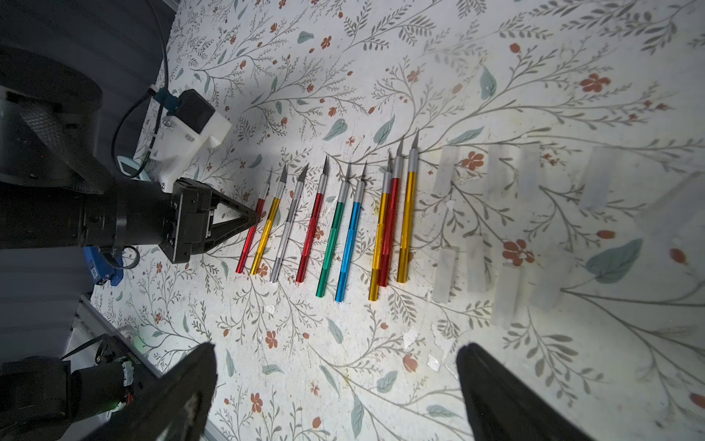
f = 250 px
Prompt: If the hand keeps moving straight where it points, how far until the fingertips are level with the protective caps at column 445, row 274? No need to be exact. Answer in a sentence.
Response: The approach depth from the fingertips to the protective caps at column 445, row 274 is about 10 cm.

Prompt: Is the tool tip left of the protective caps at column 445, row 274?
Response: yes

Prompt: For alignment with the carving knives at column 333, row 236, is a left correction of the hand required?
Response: yes

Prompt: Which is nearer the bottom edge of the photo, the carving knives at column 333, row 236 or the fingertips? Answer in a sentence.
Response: The fingertips are closer to the bottom edge than the carving knives at column 333, row 236.

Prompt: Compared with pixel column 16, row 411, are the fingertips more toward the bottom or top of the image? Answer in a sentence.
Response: The fingertips are closer to the top edge than pixel column 16, row 411.

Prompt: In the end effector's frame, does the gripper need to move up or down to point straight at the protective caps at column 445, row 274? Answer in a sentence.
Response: For pointing at the protective caps at column 445, row 274, the required vertical shift in the tool frame is down.

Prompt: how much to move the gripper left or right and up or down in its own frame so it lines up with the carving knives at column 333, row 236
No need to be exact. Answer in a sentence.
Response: The sideways and vertical offset from the gripper's axis to the carving knives at column 333, row 236 is 1 cm left and 4 cm down.

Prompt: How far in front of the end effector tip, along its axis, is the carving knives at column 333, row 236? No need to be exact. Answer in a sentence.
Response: Along where the gripper points, the separation between its tips and the carving knives at column 333, row 236 is 16 cm.

